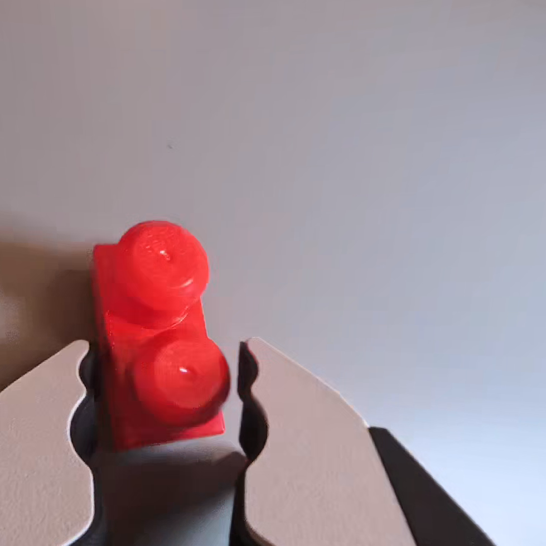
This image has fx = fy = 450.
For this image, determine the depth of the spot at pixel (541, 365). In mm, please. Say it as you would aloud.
two hundred twenty-two millimetres
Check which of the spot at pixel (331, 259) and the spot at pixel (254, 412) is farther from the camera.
the spot at pixel (331, 259)
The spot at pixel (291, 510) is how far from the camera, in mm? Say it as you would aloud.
seventy-one millimetres
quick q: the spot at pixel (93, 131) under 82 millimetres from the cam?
nope
